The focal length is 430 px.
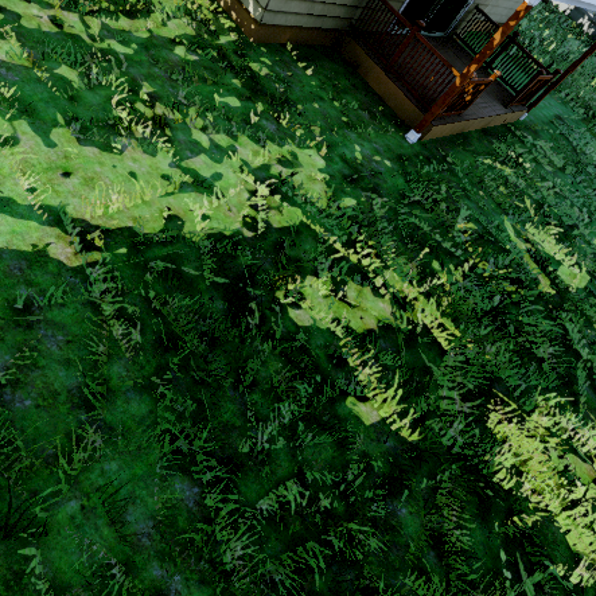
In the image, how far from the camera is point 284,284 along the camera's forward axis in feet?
17.0

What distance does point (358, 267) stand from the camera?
6.01m

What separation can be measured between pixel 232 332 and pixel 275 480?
1.44 metres

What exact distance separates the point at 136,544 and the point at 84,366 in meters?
1.45

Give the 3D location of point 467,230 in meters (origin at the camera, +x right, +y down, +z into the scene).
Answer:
(2.92, -1.20, 7.90)

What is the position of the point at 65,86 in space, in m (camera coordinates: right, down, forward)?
(-2.98, -2.70, 5.06)

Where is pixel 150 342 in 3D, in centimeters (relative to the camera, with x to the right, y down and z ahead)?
(-142, 42, 399)

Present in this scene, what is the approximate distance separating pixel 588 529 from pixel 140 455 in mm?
4901

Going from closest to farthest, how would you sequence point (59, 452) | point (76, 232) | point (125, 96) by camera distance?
point (59, 452)
point (76, 232)
point (125, 96)

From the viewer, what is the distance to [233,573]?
135 inches

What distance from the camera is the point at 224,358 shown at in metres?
4.30

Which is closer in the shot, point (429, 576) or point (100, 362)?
point (100, 362)

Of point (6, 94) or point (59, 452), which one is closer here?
point (59, 452)

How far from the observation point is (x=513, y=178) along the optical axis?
32.5 feet

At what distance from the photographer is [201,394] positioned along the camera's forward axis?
4.00 m

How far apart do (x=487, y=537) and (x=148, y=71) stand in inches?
283

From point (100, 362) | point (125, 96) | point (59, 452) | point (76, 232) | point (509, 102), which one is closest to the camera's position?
point (59, 452)

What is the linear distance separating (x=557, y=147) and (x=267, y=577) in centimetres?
1314

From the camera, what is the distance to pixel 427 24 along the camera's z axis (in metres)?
11.1

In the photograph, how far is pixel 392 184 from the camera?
7.53 m

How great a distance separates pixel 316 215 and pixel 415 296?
178 cm

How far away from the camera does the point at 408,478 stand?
4689 millimetres

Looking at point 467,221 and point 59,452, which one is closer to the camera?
point 59,452
